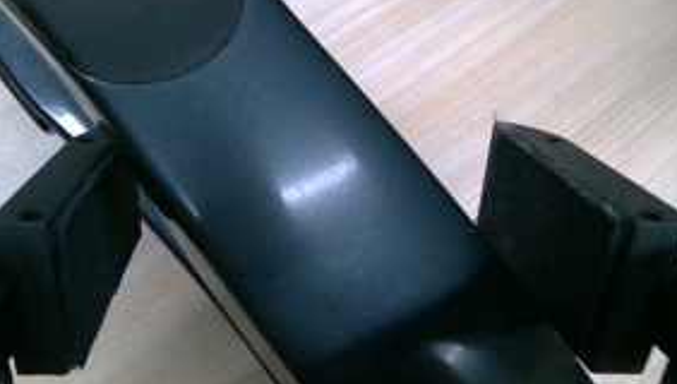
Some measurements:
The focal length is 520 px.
| the point at (128, 334) vs the dark stapler at (272, 183) farther | the point at (128, 334) |
| depth reading for the point at (505, 320) | 8cm |
| camera range to the point at (42, 330) | 6cm |
| the point at (457, 253) depth | 8cm |
